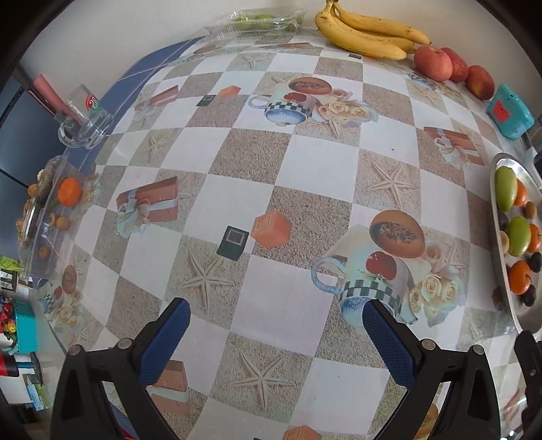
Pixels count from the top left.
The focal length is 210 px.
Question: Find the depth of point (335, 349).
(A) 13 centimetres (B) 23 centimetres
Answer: A

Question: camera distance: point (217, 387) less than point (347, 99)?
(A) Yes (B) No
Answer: A

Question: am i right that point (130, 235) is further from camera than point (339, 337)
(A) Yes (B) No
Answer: A

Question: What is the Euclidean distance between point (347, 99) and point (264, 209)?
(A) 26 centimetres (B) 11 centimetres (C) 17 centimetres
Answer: C

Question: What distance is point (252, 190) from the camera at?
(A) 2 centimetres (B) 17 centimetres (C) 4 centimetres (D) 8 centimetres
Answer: B

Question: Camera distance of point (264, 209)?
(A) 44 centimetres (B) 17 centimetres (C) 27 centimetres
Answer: B

